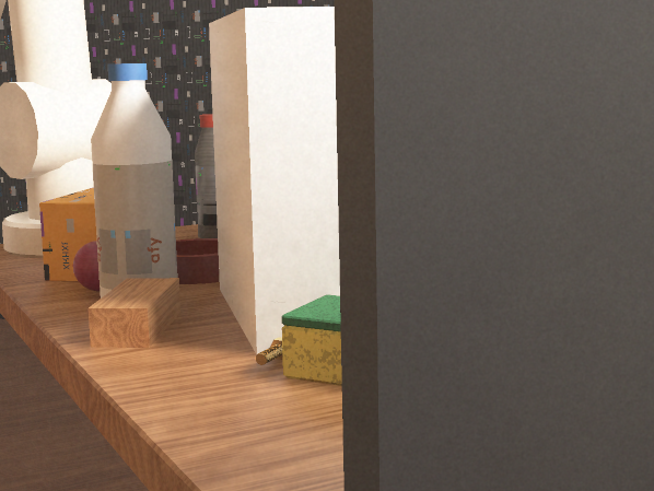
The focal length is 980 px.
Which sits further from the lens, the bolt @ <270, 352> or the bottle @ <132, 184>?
The bottle
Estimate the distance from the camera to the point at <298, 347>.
Around 58.1 cm
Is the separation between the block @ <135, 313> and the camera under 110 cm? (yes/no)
Yes
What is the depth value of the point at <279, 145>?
Around 61.7 cm
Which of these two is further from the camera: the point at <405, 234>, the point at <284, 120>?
The point at <284, 120>
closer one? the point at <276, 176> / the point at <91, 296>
The point at <276, 176>
